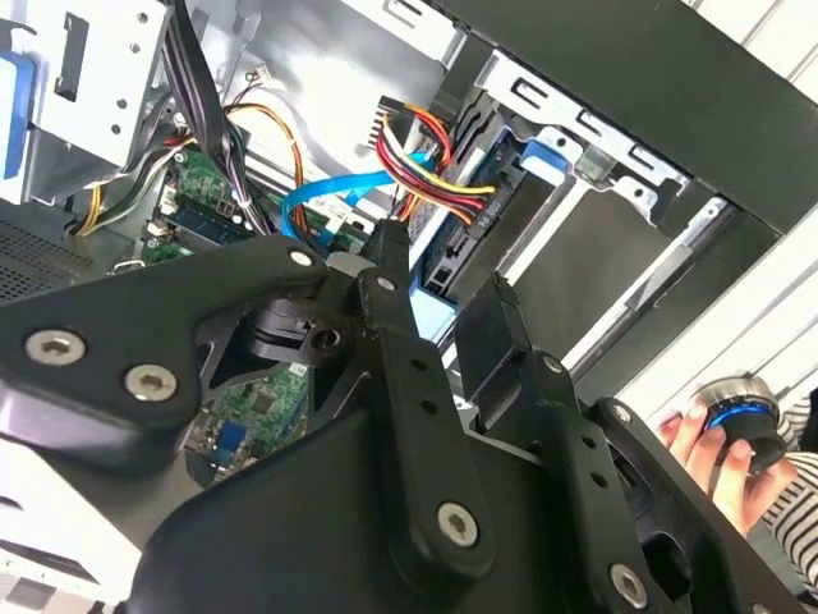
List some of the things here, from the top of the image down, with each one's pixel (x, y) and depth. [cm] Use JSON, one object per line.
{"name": "black cable bundle", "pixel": [194, 91], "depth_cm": 20.8}
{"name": "green circuit board", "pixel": [197, 179], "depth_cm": 34.2}
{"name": "multicolored wire bundle", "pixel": [421, 184], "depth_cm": 19.7}
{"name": "blue flat cable", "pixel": [359, 184], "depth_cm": 23.7}
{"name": "blue flat cable", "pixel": [355, 196], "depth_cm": 30.0}
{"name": "multicolored wire bundle", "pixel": [299, 218], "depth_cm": 30.7}
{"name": "multicolored wire bundle", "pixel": [87, 224], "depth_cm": 34.3}
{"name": "green circuit board", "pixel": [154, 252], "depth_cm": 37.0}
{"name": "green circuit board", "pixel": [271, 408], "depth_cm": 44.9}

